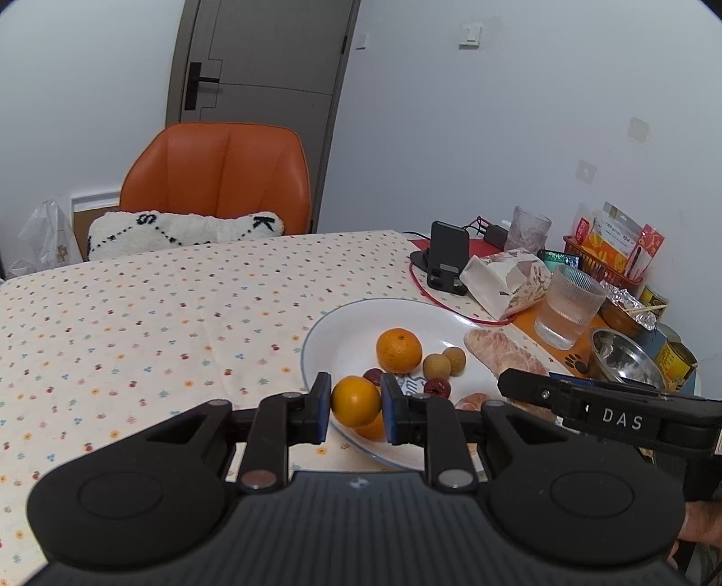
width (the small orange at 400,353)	4.1 centimeters
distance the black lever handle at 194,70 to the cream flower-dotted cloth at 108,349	150.0 centimeters
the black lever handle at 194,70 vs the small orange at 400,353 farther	the black lever handle
